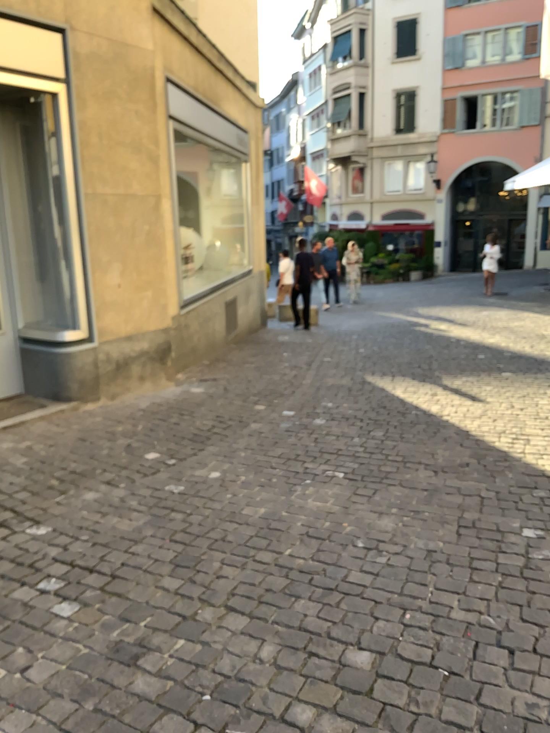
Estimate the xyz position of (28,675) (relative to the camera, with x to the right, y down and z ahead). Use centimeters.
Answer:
(-76, 99, 193)

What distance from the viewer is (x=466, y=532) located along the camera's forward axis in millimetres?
2889

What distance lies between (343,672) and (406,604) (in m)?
0.47

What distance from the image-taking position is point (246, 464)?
378 cm

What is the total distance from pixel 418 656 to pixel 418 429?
8.39 feet

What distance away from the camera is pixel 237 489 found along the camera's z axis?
11.1 ft

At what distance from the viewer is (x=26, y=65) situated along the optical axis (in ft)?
14.3

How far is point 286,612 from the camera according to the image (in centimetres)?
225

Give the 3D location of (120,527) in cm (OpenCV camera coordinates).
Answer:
(-73, 80, 293)

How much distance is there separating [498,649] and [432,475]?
158cm

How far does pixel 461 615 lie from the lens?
2240 millimetres

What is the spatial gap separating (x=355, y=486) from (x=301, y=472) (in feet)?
1.20

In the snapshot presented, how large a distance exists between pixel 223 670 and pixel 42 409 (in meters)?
3.35

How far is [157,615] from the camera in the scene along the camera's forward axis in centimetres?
223

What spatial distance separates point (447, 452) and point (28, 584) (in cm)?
262

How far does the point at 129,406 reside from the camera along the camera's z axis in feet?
16.3

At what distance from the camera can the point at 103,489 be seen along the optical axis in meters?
3.37

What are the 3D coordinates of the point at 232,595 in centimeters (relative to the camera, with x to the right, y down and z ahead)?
(-16, 90, 236)
